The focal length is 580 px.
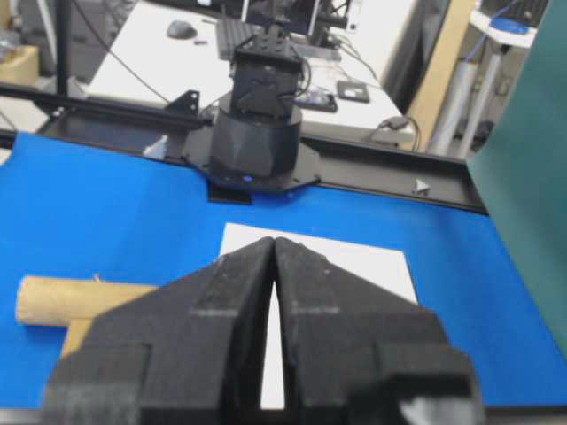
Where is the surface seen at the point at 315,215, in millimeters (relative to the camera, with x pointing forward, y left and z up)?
(768, -48, 7)

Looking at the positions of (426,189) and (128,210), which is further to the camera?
(426,189)

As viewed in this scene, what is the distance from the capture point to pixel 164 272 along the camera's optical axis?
1.982 ft

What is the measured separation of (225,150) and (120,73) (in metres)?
0.502

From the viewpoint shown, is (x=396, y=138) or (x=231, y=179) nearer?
(x=231, y=179)

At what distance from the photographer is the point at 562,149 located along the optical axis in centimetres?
64.2

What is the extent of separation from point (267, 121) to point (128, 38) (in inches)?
31.36

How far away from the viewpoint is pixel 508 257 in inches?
29.47

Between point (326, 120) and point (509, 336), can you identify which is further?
point (326, 120)

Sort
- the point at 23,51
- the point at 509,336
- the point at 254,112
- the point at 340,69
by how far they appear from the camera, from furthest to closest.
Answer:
the point at 23,51, the point at 340,69, the point at 254,112, the point at 509,336

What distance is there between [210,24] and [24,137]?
0.913 m

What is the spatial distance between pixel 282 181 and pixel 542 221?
0.327 metres

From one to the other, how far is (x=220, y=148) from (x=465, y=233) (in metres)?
0.353

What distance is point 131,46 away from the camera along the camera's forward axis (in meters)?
1.326

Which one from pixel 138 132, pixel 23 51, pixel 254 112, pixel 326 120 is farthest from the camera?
pixel 23 51

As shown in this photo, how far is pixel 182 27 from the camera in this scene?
145.9 cm

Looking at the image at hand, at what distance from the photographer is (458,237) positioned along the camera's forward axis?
30.49 inches

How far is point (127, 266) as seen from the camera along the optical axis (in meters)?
0.600

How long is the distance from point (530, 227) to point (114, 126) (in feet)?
2.058

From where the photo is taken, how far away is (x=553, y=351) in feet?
1.951

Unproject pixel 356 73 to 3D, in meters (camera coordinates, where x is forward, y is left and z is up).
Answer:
(1.463, -0.195, 0.373)

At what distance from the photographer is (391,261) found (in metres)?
0.699

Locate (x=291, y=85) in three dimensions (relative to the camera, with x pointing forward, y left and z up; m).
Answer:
(0.698, -0.015, 0.164)
